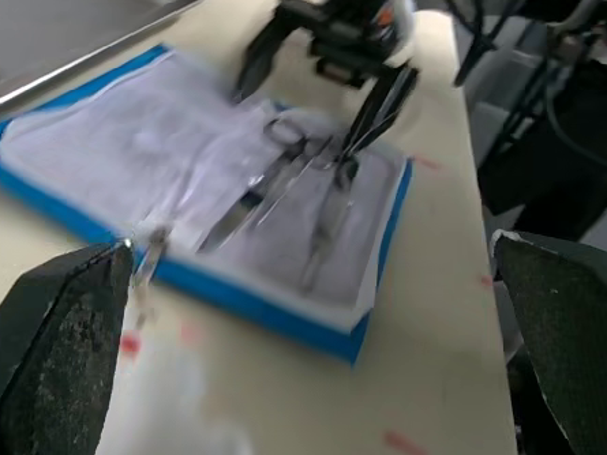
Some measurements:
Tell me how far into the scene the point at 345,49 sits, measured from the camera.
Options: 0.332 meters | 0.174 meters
0.332 meters
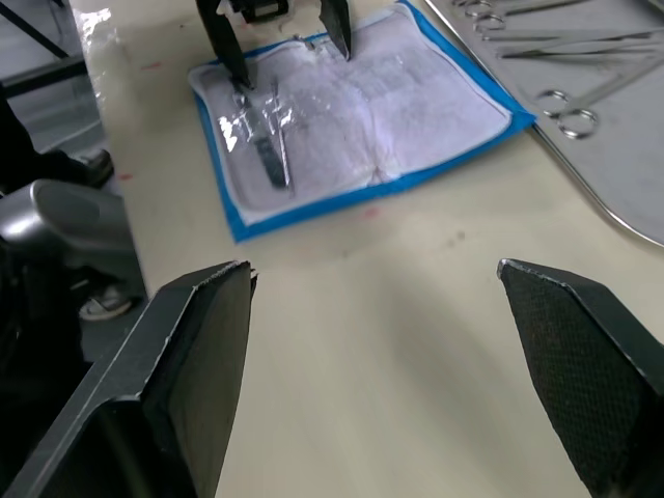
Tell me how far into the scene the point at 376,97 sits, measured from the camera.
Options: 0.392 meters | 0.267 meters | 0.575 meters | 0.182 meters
0.267 meters
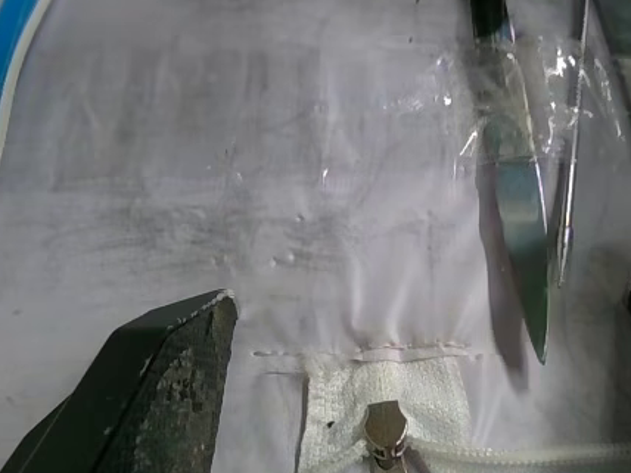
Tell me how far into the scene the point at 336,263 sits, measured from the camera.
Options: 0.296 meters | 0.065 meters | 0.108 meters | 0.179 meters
0.108 meters
